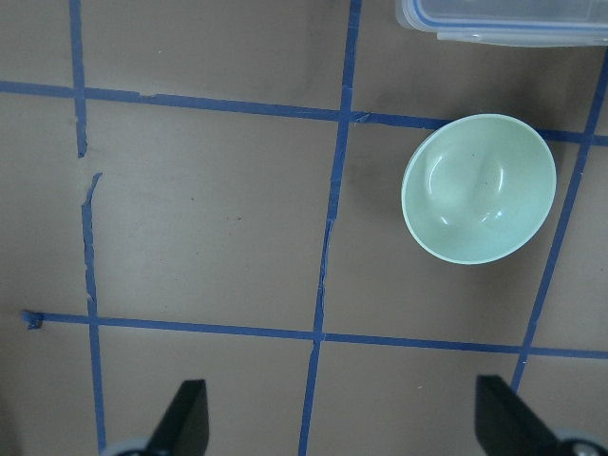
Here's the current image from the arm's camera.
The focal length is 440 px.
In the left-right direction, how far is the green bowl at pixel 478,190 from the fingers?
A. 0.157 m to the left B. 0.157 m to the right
B
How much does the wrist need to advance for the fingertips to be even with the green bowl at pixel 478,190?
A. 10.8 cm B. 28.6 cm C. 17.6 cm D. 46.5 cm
B
